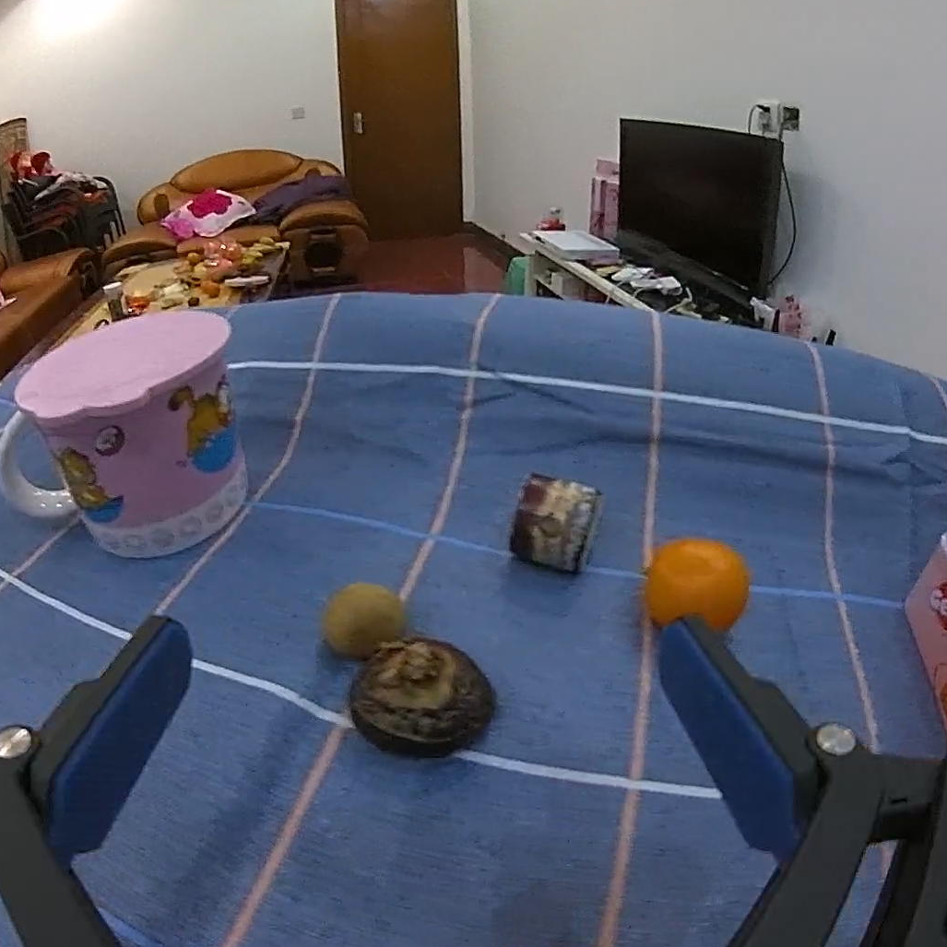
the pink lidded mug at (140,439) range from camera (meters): 0.20
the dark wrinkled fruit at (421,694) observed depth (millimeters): 148
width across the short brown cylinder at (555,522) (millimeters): 31
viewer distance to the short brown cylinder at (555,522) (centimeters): 20
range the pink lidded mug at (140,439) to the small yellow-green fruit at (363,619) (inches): 4
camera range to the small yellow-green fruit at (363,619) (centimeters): 17
